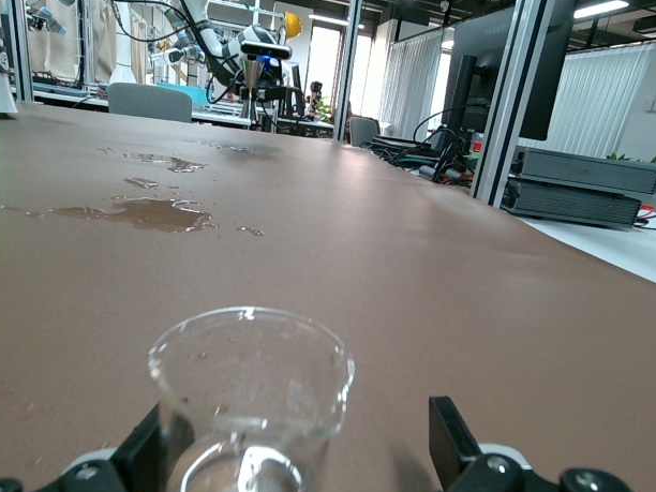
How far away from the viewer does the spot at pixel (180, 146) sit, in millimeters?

Roughly 938 millimeters.

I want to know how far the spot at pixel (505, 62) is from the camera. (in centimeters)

Depth: 64.0 centimeters.

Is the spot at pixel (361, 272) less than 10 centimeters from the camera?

no

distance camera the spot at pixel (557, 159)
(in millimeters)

About 735 millimeters from the camera.

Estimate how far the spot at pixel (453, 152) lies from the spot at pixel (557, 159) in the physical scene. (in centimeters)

I get 37.2 centimeters.

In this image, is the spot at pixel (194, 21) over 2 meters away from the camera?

no

